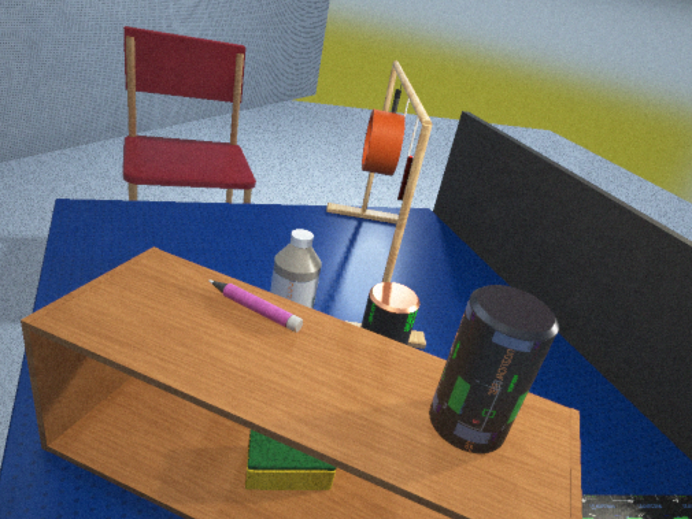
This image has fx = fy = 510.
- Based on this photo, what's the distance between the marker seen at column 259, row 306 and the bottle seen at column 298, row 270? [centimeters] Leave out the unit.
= 20.6
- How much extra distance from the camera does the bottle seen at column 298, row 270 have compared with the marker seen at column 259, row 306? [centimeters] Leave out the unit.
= 20.3
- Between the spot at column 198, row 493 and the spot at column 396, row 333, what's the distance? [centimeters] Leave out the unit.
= 28.1
